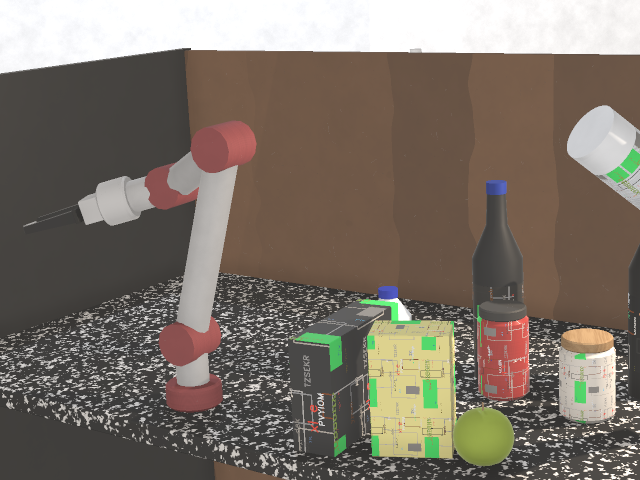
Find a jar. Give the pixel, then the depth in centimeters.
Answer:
[503,350], 183.4 centimeters

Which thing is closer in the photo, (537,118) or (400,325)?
(400,325)

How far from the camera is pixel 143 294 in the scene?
2534 millimetres

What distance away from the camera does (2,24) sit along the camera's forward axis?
3820 mm

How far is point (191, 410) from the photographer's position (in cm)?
187.0

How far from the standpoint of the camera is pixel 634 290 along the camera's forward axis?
1.811 metres

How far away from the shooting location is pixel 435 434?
5.438 feet

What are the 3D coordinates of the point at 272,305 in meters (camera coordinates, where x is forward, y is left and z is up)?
(2.412, 0.089, -0.123)

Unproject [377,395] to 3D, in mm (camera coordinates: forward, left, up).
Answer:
(1660, -74, -201)

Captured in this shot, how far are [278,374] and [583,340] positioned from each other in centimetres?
51.2

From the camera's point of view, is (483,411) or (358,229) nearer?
(483,411)

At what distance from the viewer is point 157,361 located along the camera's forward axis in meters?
2.115

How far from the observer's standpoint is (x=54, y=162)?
7.722ft

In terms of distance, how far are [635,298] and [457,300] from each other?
0.567 metres

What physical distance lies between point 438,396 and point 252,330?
0.674 meters

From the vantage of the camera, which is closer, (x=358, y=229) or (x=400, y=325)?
(x=400, y=325)

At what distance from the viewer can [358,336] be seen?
172.0 cm

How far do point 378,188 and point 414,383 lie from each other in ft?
2.622
